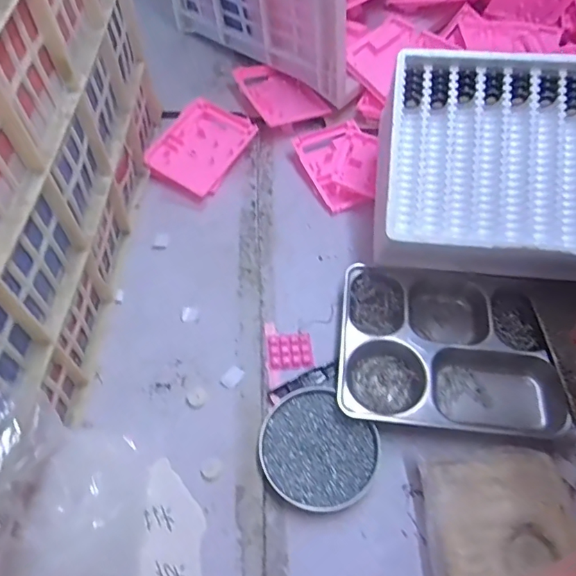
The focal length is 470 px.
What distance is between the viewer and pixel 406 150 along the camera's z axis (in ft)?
2.01

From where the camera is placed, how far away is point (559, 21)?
1.01 m

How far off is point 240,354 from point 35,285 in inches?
10.33

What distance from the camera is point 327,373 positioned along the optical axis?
622 mm

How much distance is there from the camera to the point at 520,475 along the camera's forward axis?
1.738 ft

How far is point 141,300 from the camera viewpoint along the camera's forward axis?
0.67 m

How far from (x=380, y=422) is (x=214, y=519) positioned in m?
0.22

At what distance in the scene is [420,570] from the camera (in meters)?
0.50

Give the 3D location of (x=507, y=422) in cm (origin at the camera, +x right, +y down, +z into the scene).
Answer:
(27.2, 16.7, 58.7)

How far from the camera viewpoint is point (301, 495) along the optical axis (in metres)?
0.53

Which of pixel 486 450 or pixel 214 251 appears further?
pixel 214 251

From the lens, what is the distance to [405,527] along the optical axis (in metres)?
0.53

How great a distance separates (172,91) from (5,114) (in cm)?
65.3

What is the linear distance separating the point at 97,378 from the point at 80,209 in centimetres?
21.4

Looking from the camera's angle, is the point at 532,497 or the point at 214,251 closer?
the point at 532,497

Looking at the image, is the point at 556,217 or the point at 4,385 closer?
the point at 4,385

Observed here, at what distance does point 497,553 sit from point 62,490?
0.44 m

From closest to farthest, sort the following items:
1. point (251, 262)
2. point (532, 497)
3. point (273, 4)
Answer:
point (532, 497) → point (251, 262) → point (273, 4)

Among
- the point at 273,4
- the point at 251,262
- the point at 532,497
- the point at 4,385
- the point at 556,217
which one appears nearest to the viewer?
the point at 4,385

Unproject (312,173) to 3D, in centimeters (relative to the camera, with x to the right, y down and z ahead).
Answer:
(4.1, -19.2, 79.9)

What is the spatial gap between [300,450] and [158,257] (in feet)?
1.15

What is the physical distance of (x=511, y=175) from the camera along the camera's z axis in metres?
0.59

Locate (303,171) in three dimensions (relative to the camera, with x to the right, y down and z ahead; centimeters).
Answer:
(2.7, -19.7, 80.5)
